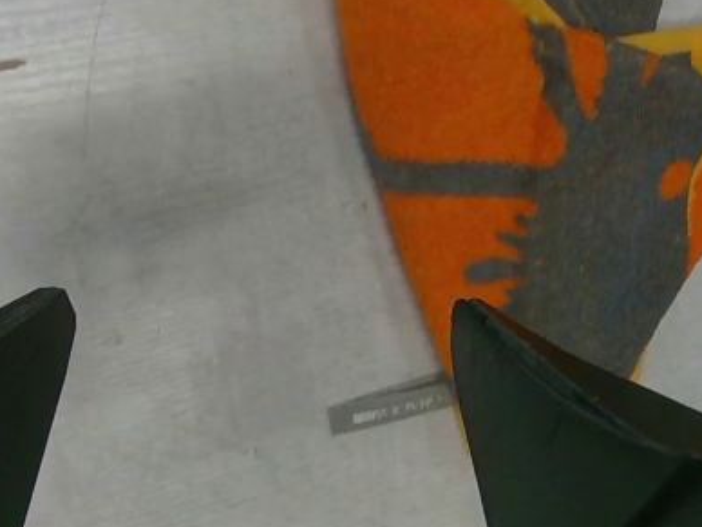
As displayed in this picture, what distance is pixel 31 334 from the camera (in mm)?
124

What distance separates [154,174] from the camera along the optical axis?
0.808ft

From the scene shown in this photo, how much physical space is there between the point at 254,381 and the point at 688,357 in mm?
215

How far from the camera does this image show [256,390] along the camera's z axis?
277 mm

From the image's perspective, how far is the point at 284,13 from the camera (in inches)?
9.92

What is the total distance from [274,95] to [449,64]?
64 millimetres

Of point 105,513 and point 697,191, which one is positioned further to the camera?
point 697,191

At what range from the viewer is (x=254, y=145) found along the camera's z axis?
258 mm

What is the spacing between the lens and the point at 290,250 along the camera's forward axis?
0.271 meters

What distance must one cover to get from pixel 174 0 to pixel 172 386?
0.140 m

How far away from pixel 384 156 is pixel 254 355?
0.090 m

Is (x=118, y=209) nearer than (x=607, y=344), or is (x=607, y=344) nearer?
(x=118, y=209)

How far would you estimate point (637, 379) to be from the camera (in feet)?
1.139

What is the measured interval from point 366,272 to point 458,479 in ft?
0.349

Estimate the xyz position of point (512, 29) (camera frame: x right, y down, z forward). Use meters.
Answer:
(0.059, -0.086, 0.265)

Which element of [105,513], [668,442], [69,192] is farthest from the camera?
[105,513]

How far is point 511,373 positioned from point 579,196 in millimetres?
197

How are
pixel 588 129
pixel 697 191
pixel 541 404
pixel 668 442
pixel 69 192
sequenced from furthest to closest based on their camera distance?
pixel 697 191 → pixel 588 129 → pixel 69 192 → pixel 541 404 → pixel 668 442

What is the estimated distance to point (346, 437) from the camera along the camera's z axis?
11.68 inches

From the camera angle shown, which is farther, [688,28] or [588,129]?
[688,28]

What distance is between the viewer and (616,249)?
30.6 centimetres

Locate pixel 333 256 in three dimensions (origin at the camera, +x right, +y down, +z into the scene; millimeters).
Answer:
(-7, -3, 278)

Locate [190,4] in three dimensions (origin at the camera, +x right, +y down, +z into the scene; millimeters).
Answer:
(-56, -90, 239)
